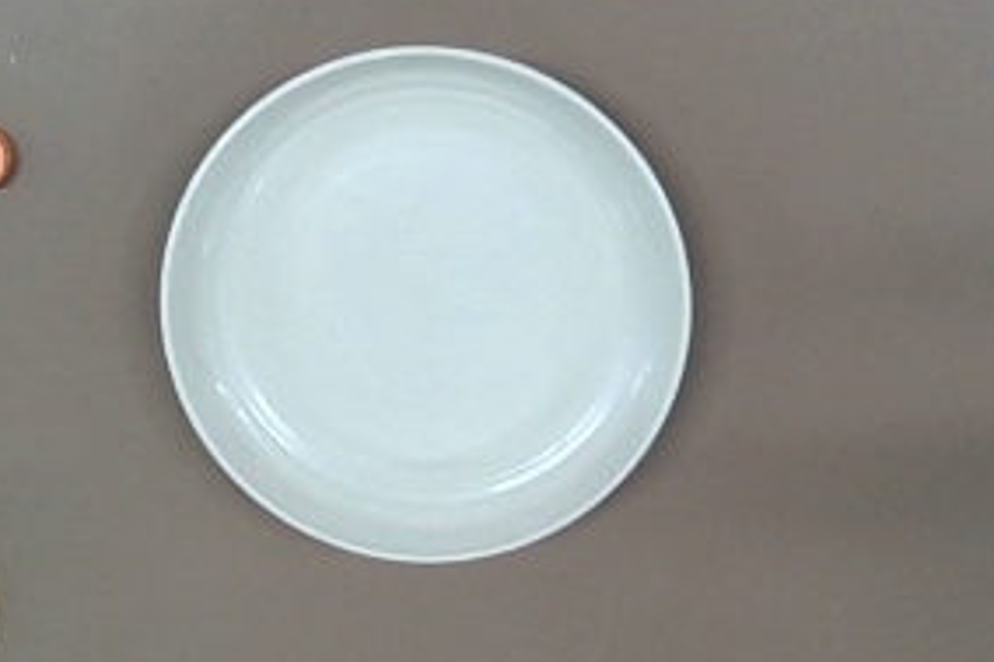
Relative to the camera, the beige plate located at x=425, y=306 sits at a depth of fifty-three centimetres.
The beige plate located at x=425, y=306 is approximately twenty centimetres in width.
